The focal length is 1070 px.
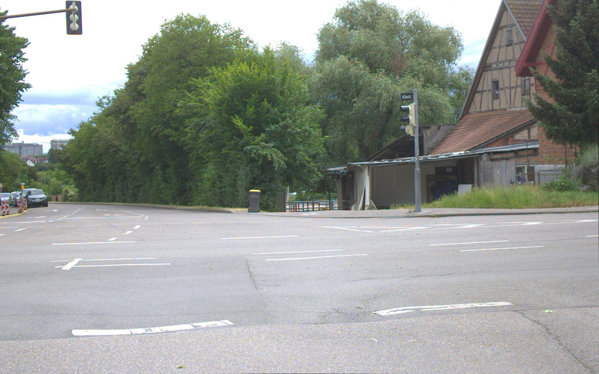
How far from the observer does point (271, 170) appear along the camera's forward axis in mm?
48142

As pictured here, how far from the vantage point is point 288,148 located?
47980 mm

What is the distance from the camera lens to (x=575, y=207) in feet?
96.0

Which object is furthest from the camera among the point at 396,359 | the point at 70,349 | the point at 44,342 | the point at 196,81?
the point at 196,81

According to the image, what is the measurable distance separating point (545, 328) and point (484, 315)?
0.84m

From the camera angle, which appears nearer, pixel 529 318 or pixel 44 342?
pixel 44 342

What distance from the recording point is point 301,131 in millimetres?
47934

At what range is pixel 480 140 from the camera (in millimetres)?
55870

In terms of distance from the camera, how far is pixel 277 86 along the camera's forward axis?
161 feet

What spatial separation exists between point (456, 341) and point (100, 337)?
3131 millimetres

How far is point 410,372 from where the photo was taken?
7.63 m

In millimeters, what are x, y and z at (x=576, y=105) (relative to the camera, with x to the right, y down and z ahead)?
(8773, -2439, 33632)

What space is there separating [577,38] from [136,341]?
87.5 feet

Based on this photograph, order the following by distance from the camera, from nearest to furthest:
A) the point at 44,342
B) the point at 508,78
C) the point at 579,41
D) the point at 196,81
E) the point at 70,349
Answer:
the point at 70,349
the point at 44,342
the point at 579,41
the point at 508,78
the point at 196,81

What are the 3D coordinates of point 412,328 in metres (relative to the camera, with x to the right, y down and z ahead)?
(1.03, 1.30, 9.58)

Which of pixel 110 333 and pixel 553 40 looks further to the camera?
pixel 553 40

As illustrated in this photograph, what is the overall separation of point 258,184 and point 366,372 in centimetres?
4041

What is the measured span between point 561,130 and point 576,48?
2563 millimetres

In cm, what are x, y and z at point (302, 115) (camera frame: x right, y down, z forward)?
(25, -314, 4967)

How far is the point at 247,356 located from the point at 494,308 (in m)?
3.48

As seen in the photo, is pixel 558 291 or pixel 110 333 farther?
pixel 558 291

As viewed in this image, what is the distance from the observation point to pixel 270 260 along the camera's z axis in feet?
51.1

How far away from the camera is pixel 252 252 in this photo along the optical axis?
17044 millimetres
